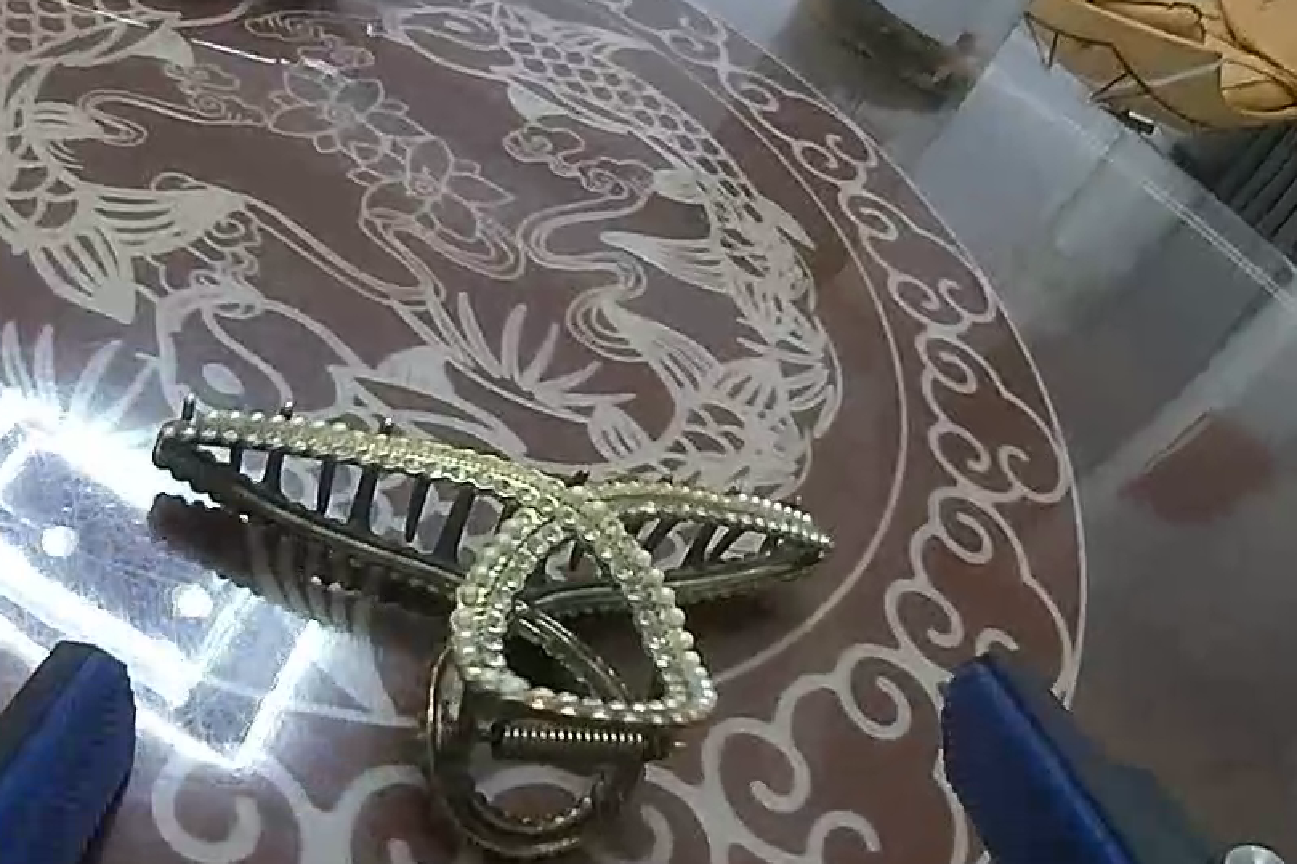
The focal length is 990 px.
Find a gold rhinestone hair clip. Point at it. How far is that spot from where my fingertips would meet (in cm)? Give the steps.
Where the fingertips would meet: pixel (533, 643), depth ≈ 12.9 cm
Gold rhinestone hair clip: pixel (528, 550), depth ≈ 10.5 cm
Ahead = object depth - fingertip depth = 10.5 - 12.9 = -2.4 cm
Right of the fingertips ≈ -0.1 cm
Down from the fingertips ≈ -1.7 cm
Total distance = √(ahead² + right² + down²) = √((-2.4)² + (-0.1)² + (-1.7)²) = 2.9 cm
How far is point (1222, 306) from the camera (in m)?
0.313
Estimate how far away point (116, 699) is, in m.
0.094
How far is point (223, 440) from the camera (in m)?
0.118
